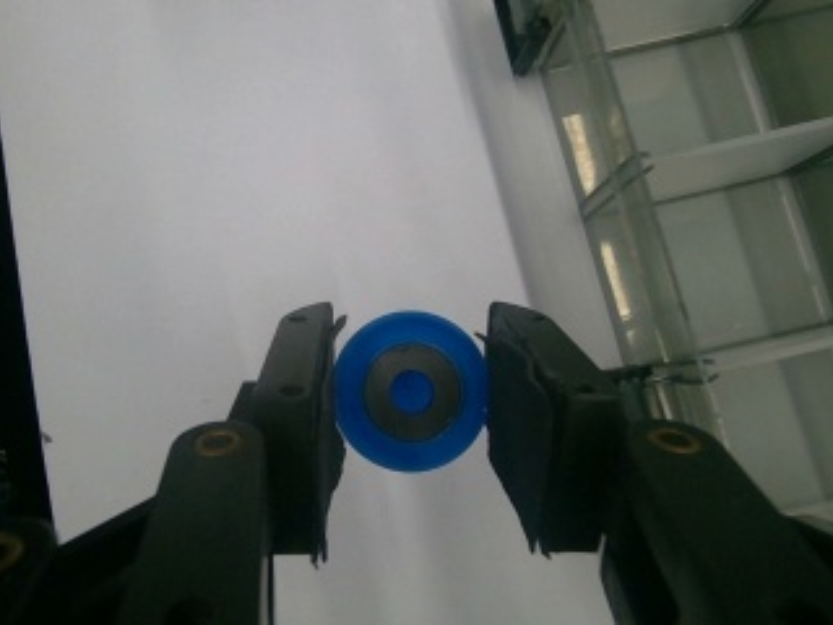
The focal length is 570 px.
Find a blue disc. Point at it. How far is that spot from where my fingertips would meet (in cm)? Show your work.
Where the fingertips would meet: at (405, 345), depth ≈ 11.2 cm
Blue disc: at (409, 365), depth ≈ 9.2 cm
Forward = object depth − fingertip depth = 9.2 − 11.2 = -2.0 cm
Right of the fingertips ≈ -0.1 cm
Down from the fingertips ≈ 0.2 cm
Straight-line distance = √(forward² + right² + down²) = √((-2.0)² + (-0.1)² + 0.2²) = 2.0 cm
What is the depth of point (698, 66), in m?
0.174
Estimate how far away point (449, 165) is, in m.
0.172
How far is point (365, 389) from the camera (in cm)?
9.2
